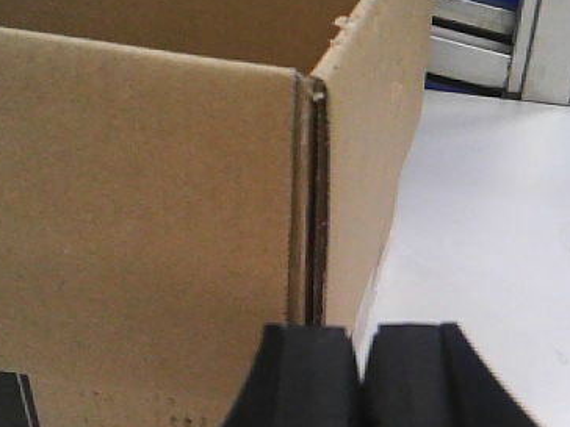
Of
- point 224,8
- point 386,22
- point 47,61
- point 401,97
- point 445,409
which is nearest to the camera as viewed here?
point 445,409

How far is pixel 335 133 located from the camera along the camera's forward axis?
20.3 cm

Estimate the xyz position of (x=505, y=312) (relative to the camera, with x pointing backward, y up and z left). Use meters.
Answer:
(-0.510, -0.066, -0.147)

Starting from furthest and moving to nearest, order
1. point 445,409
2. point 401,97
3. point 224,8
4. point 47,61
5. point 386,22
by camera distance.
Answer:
point 224,8 > point 401,97 > point 386,22 > point 47,61 > point 445,409

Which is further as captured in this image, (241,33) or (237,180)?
(241,33)

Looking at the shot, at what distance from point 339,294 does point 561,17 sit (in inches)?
21.96

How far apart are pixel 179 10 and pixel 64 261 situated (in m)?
0.295

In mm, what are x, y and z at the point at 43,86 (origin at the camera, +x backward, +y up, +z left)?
(-211, 34, 64)

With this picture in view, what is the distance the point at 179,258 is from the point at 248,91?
6.3 centimetres

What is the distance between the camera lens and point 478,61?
75.0 centimetres

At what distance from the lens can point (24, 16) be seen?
0.535m

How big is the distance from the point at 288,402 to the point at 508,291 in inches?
18.21

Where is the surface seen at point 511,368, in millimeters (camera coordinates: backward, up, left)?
(-471, -95, -139)

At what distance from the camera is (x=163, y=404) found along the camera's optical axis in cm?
28.1

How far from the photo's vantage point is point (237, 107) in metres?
0.199

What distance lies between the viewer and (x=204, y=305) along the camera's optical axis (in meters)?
0.244

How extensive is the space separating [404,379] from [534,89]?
28.09 inches

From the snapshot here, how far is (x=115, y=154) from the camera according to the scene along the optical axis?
0.218 metres

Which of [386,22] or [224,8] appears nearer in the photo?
[386,22]

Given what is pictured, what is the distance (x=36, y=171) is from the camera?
228 mm

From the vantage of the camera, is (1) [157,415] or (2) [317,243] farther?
(1) [157,415]

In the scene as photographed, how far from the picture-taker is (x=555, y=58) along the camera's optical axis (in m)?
0.732

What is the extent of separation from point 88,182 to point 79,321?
0.059 metres
